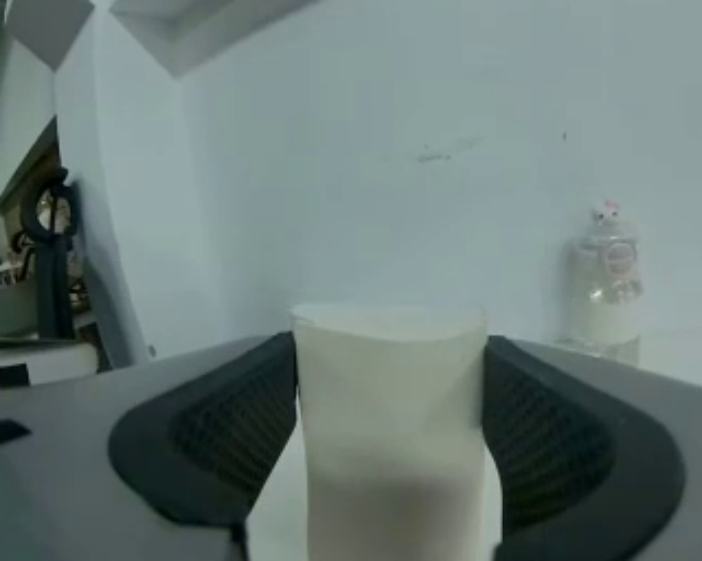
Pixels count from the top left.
1. distance from camera to the point at (257, 441) (m)? Round it. Reply in plain English.
The point at (257, 441) appears at a camera distance of 0.09 meters.
2. which of the point at (527, 268) and the point at (104, 334) does the camera see from farther away
Reply in plain English.
Of the pair the point at (527, 268) and the point at (104, 334), the one farther out is the point at (104, 334).
3. Estimate depth: the point at (654, 362). Answer in m. Round it. Reply in plain English.
From the viewpoint of this photo, the point at (654, 362) is 0.34 meters away.
4. What is the depth value of the point at (479, 259) (m)? Round it. Reply in plain English.
The point at (479, 259) appears at a camera distance of 0.44 meters.
5. Please estimate how far the point at (479, 259) lies from the point at (104, 334). Answer in m. Round it. Reply in plain English.
Taking depth into account, the point at (479, 259) and the point at (104, 334) are 0.97 meters apart.
